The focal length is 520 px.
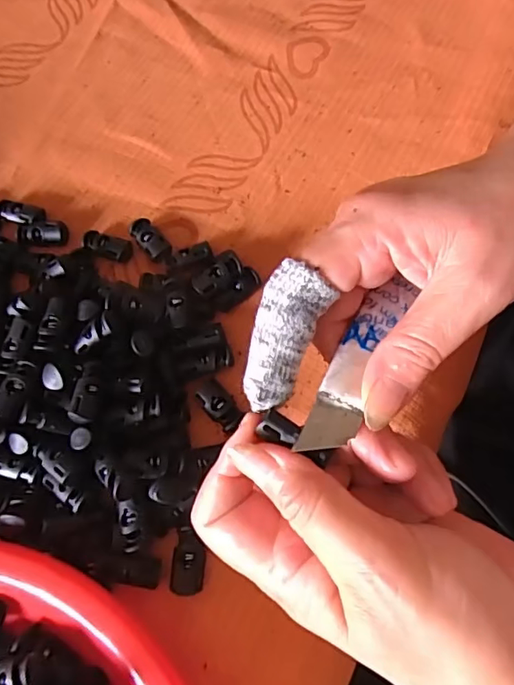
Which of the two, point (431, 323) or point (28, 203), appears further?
point (28, 203)

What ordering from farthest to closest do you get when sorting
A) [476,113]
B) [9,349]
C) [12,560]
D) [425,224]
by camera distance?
1. [476,113]
2. [9,349]
3. [12,560]
4. [425,224]

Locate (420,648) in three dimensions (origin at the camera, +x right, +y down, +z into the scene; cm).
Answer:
(4.5, 8.4, 14.8)

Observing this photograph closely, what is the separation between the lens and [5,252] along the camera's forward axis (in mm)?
295

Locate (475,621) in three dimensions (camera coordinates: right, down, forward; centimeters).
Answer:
(6.0, 7.6, 14.5)

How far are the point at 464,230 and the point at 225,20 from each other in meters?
0.278

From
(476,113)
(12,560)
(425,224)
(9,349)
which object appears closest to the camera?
(425,224)

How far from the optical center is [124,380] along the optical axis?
25.1cm

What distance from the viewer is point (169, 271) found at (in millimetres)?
282

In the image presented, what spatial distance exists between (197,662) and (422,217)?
0.655ft

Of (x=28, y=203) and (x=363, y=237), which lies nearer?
(x=363, y=237)

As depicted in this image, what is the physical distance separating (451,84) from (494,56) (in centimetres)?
3.7

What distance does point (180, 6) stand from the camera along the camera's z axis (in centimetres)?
35.4

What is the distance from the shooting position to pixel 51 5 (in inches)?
14.57

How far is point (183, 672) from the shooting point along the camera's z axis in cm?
22.4

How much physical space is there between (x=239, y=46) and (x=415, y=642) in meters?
0.347

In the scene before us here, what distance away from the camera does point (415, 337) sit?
171 mm

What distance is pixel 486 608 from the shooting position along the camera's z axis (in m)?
0.148

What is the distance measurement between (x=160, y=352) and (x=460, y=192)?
15.9cm

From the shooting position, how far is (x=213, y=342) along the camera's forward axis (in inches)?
10.36

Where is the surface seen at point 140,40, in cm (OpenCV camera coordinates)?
(-8.2, -21.1, 35.0)

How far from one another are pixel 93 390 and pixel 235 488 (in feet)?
0.305

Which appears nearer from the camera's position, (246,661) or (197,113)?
(246,661)
